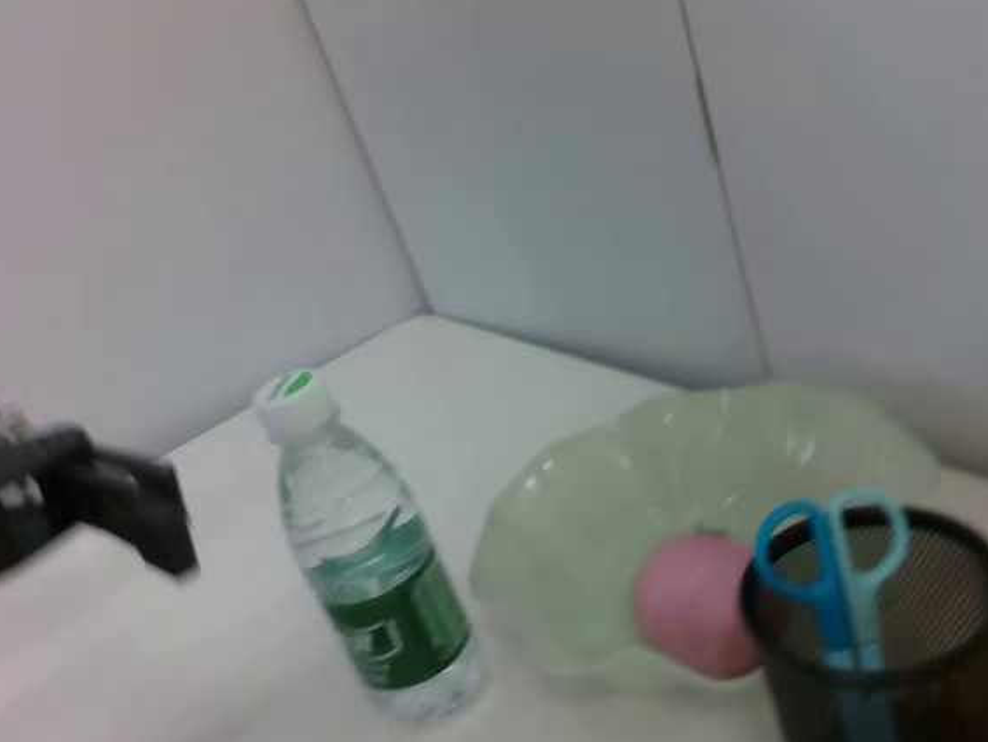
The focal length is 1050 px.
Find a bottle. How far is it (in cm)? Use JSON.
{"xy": [374, 580], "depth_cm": 45.9}
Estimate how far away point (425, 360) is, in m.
0.885
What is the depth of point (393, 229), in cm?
94.6
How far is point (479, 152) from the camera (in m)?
0.770
